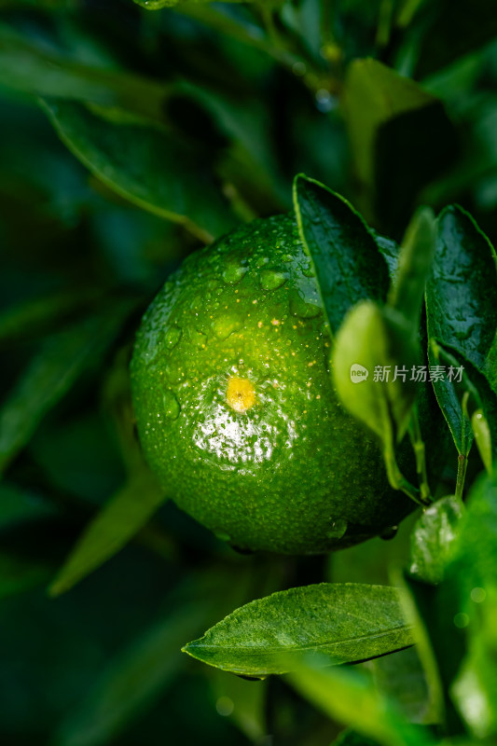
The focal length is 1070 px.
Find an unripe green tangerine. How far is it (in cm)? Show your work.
Location: (255, 403)
Edges: (199, 252), (310, 551)
Size in pixels = √((310 − 199)² + (551 − 252)²) = 319 px
Actual size ≈ 6.1 cm
Depth = focal length × actual size ÷ size in pixels = 1070 × 6.1 ÷ 319 = 20.5 cm
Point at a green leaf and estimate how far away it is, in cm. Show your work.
Location: (305, 629)
Edges: (184, 650), (400, 613)
Size in pixels = √((400 − 184)² + (650 − 613)²) = 219 px
Actual size ≈ 3.9 cm
Depth = focal length × actual size ÷ size in pixels = 1070 × 3.9 ÷ 219 = 19.1 cm
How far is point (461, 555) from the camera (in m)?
0.163
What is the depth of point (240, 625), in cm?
18.6
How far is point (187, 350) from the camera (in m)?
0.208
